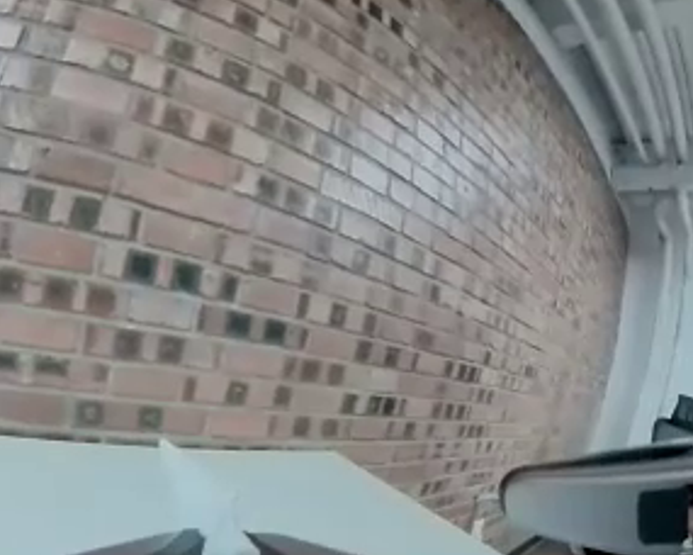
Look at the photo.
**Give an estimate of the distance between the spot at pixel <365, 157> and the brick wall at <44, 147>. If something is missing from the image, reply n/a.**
0.608 m.

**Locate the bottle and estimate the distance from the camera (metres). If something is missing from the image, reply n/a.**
n/a

